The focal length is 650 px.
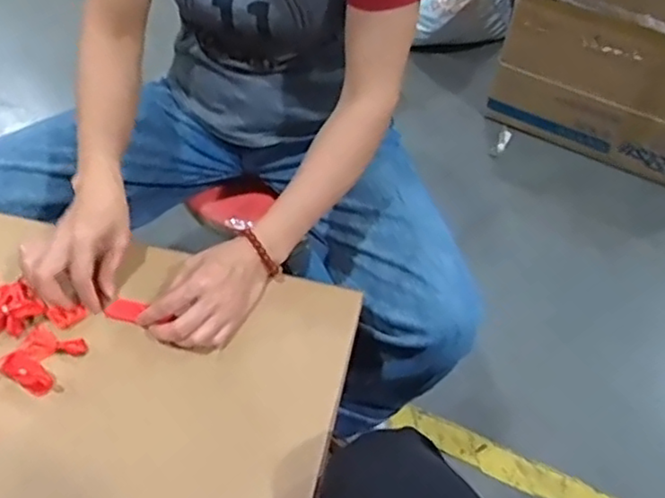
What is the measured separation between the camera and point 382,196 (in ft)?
2.553

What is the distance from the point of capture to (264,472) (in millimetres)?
577

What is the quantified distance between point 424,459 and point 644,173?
1.085 meters

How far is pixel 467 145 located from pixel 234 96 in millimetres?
742

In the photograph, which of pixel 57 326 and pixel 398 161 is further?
pixel 398 161

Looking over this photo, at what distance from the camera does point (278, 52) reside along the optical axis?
0.730m

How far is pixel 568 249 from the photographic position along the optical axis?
4.324ft

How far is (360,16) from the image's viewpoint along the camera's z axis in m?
0.640

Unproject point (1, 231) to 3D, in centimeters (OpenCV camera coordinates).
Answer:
(-34.1, -1.9, 69.1)

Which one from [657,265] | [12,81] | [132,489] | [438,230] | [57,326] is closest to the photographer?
[132,489]

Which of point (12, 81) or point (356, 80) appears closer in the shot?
point (356, 80)

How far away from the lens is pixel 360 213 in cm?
77.1

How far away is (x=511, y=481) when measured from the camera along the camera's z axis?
99.3 cm

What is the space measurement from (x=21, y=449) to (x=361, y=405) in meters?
0.461

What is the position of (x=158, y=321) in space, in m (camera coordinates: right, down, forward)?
(-0.163, 0.067, 0.630)

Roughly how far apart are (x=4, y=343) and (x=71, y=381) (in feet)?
0.254

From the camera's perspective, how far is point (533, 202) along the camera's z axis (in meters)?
1.356

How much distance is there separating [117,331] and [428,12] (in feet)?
3.710

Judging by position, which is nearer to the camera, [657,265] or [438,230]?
[438,230]

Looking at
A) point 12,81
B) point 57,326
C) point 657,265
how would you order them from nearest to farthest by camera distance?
point 57,326
point 657,265
point 12,81

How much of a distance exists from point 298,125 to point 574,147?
0.828 m

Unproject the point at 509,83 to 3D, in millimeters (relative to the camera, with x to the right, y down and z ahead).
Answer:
(378, -354, 1346)

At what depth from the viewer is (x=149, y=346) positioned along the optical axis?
62.7cm
